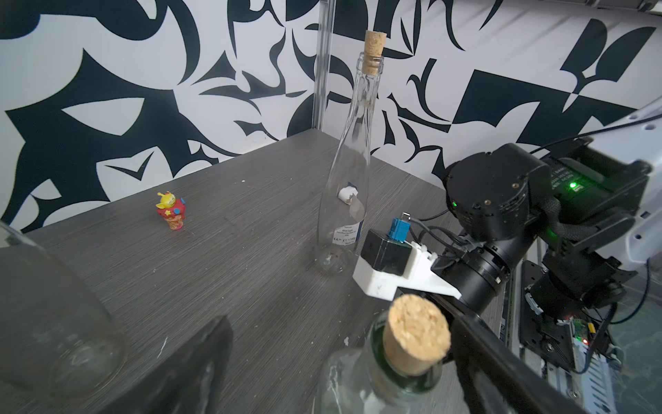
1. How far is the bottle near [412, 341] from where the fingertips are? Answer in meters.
0.029
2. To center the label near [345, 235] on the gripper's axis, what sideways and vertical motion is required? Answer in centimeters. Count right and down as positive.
+1.3, +11.4
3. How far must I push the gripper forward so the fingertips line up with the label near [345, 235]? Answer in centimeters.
22.4
